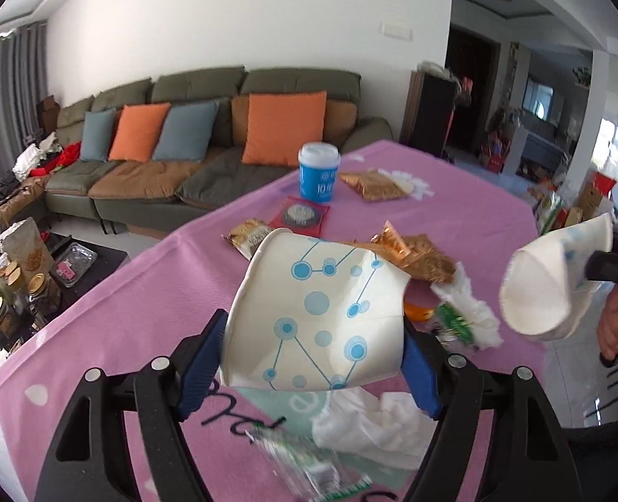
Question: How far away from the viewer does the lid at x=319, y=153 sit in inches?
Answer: 12.4 inches.

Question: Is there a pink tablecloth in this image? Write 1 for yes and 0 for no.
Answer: 1

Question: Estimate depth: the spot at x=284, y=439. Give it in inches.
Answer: 5.3 inches.

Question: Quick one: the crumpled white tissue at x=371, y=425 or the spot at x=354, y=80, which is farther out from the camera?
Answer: The spot at x=354, y=80.

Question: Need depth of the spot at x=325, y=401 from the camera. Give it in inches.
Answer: 6.2 inches.

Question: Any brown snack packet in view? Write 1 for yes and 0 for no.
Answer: 1

